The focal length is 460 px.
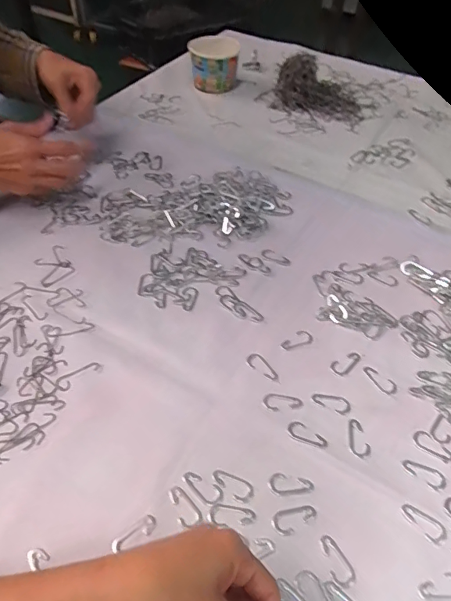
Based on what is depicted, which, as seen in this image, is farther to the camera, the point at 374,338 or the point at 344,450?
the point at 374,338

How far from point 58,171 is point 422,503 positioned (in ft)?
1.716

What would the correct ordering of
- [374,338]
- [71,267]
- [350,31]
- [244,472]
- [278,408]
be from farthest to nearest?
1. [350,31]
2. [71,267]
3. [374,338]
4. [278,408]
5. [244,472]

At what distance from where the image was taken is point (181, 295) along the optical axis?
52.7 cm

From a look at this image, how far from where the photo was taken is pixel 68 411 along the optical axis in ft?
1.411

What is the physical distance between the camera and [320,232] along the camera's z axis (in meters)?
0.609

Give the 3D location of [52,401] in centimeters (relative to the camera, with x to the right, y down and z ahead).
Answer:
(-16.4, 9.6, 43.6)

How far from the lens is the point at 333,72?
3.033 ft

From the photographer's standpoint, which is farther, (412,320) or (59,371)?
(412,320)

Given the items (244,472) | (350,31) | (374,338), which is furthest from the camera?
(350,31)

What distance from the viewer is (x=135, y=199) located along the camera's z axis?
62.9 centimetres

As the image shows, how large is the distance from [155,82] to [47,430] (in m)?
0.711

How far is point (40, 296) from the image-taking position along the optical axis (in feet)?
1.703

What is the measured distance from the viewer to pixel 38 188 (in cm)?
57.0

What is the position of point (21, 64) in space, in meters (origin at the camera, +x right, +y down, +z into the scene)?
(-0.281, -0.325, 0.634)

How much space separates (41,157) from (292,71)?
477mm

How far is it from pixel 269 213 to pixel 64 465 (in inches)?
15.63

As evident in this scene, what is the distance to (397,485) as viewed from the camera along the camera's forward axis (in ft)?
1.297

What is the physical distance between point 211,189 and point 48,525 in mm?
424

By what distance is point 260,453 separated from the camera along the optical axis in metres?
0.411

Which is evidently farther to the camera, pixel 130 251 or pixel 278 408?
pixel 130 251

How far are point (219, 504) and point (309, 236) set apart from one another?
0.356m

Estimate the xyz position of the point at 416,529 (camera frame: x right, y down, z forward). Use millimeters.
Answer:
(155, 185, 373)
